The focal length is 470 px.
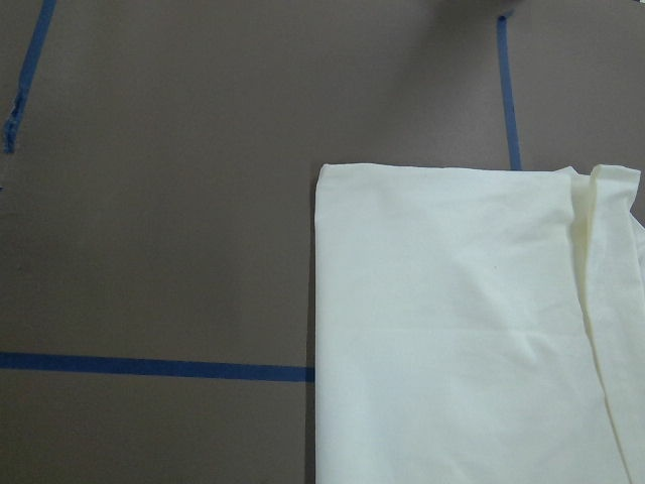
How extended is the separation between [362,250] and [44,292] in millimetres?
218

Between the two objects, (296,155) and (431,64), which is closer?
(296,155)

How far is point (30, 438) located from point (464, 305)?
0.295 metres

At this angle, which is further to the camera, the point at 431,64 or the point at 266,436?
the point at 431,64

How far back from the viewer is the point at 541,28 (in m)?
0.458

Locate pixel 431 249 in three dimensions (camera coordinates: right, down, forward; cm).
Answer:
(8.3, 0.4, 35.8)

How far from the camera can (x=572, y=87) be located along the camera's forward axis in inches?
17.28

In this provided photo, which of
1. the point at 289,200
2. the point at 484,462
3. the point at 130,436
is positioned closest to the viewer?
the point at 130,436

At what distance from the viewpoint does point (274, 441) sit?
0.977 feet

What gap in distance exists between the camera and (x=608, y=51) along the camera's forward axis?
46.2cm

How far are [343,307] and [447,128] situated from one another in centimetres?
18.5

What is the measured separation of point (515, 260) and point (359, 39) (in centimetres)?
23.4

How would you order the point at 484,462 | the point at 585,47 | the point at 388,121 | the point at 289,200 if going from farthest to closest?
the point at 585,47, the point at 388,121, the point at 289,200, the point at 484,462

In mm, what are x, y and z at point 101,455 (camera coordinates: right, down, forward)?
(-133, 127, 281)

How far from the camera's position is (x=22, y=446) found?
0.276m

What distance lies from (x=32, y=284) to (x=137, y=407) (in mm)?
107

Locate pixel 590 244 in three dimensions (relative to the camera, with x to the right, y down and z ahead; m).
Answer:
(0.217, 0.000, 0.381)

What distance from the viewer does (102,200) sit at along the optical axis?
33.4 centimetres

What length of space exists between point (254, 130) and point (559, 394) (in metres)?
0.299

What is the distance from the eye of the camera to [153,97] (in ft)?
1.205

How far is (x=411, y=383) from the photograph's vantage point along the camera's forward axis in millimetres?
317

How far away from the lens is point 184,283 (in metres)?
0.323

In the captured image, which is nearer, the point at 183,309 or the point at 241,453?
the point at 241,453
